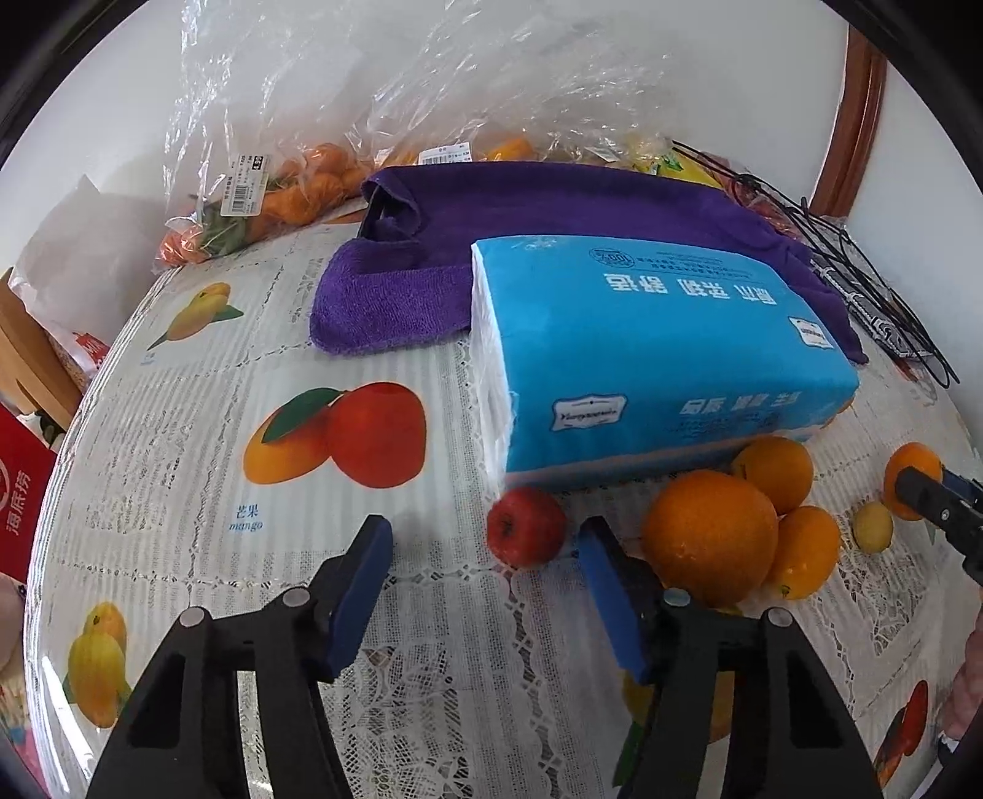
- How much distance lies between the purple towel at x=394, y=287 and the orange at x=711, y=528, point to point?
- I get 148 mm.
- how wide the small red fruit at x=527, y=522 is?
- 24 mm or so.
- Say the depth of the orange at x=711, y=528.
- Its depth is about 87 mm.
